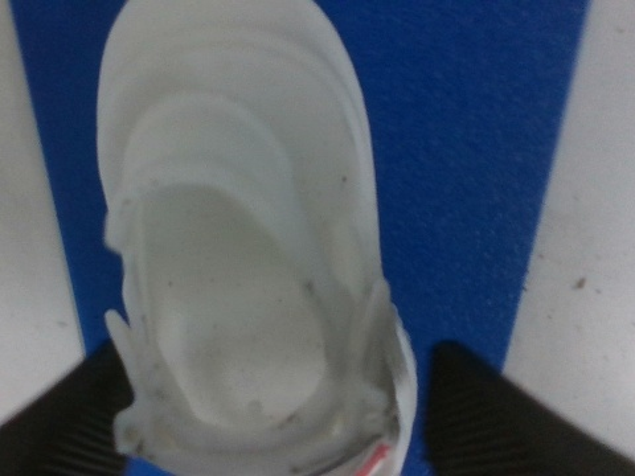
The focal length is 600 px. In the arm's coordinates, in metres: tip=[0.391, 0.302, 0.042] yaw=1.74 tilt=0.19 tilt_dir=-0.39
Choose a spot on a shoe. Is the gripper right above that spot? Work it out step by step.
Shoe: at (232, 266)
Where the gripper would land: (280, 347)
Gap right in the image ~ -0.011 m
Gap up in the image ~ 0.017 m
Image right, in the arm's axes = (cos(yaw), sin(yaw)) = (cos(1.74), sin(1.74)) = (-0.168, 0.986)
Image up, in the arm's axes = (-sin(yaw), cos(yaw)) = (-0.986, -0.168)
Move = gap right * image right + gap up * image up = -0.011 * (-0.168, 0.986) + 0.017 * (-0.986, -0.168) = (-0.015, -0.014) m
New position = tip + move = (0.391, 0.302) + (-0.015, -0.014) = (0.376, 0.288) m
Distance to move = sqrt((-0.015)**2 + (-0.014)**2) = 0.021 m
Lined up (within 0.02 m)? 0.021 >= 0.02, so no
